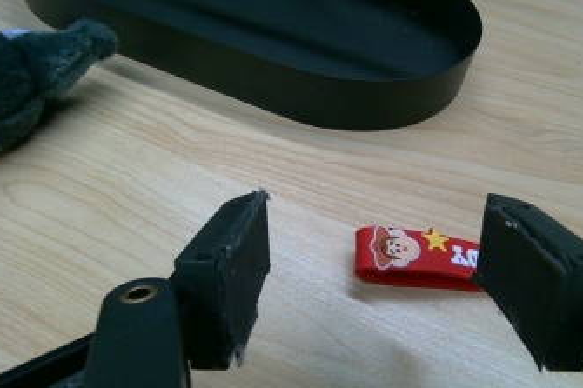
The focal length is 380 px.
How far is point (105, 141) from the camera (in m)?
0.169
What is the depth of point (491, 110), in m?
0.216
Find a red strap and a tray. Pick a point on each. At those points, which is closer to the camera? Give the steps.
Red strap: pixel (408, 258), depth ≈ 13.1 cm
Tray: pixel (350, 63), depth ≈ 22.6 cm
Compare the depths: 13.1 < 22.6
Answer: red strap
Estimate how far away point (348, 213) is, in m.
0.159
